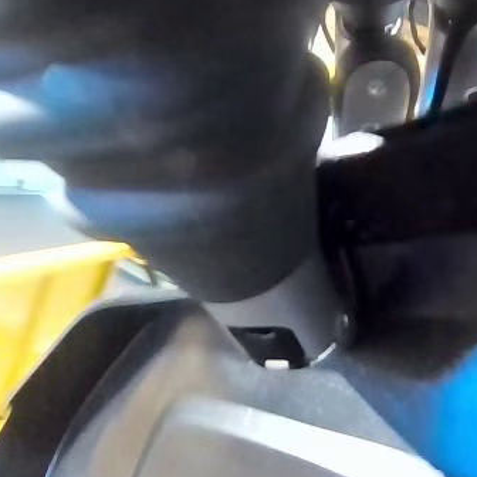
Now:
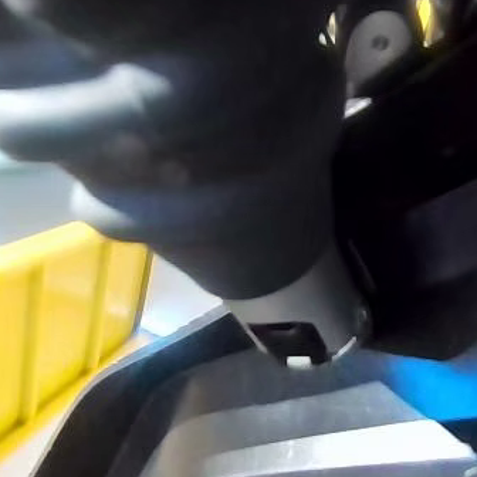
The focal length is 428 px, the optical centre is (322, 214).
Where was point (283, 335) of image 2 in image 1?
on the gripper
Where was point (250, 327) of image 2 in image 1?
on the gripper
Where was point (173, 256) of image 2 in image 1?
on the gripper
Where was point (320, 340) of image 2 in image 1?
on the gripper
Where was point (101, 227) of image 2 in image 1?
on the gripper
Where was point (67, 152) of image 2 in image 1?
on the gripper
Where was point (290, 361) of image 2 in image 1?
on the gripper
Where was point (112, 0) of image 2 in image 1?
on the gripper
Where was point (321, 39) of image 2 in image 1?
on the gripper
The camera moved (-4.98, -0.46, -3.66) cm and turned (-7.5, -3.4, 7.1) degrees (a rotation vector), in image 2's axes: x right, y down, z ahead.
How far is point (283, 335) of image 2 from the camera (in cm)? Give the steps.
Match in image 1: it moves with the camera, so can't triangulate
Depth ≈ 8.9 cm
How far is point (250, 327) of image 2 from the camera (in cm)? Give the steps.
Match in image 1: it moves with the camera, so can't triangulate
Depth ≈ 8.9 cm
